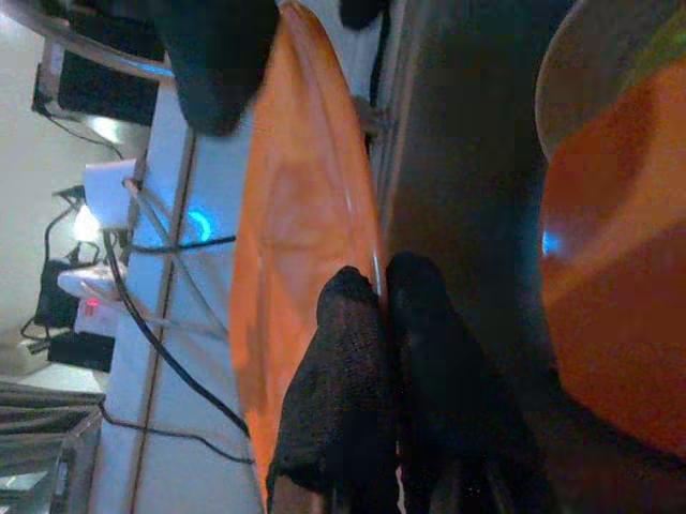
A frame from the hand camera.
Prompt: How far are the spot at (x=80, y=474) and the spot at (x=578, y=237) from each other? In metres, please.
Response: 0.490 metres

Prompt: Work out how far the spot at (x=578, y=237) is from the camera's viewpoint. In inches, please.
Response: 11.7 inches

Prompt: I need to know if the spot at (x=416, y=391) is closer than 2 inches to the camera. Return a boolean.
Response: false

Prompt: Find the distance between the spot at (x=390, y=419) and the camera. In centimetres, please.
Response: 6.2 centimetres

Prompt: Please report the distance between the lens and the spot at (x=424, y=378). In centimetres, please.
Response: 6.3 centimetres

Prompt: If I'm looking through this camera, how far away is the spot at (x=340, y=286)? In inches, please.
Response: 3.4 inches

